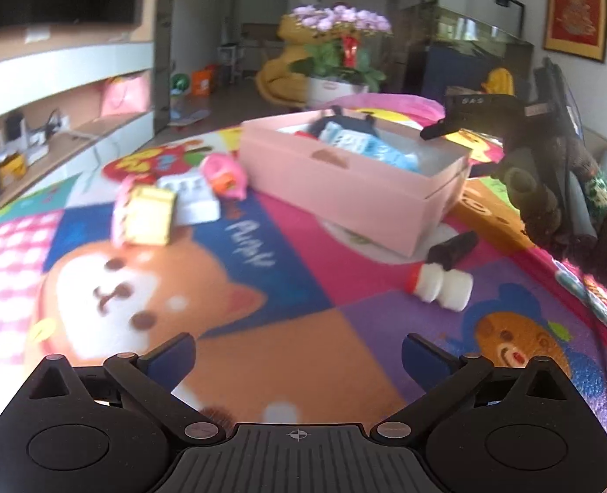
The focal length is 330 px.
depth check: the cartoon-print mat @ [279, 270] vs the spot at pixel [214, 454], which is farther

The cartoon-print mat @ [279, 270], I'd say.

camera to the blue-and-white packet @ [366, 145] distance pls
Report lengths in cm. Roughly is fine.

29cm or so.

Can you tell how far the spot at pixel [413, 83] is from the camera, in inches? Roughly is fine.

It's 86in away.

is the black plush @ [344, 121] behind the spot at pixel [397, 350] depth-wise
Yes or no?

Yes.

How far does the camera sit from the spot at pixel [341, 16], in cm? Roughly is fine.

Around 99cm.

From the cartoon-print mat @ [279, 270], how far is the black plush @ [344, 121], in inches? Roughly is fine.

Roughly 9in in a straight line.

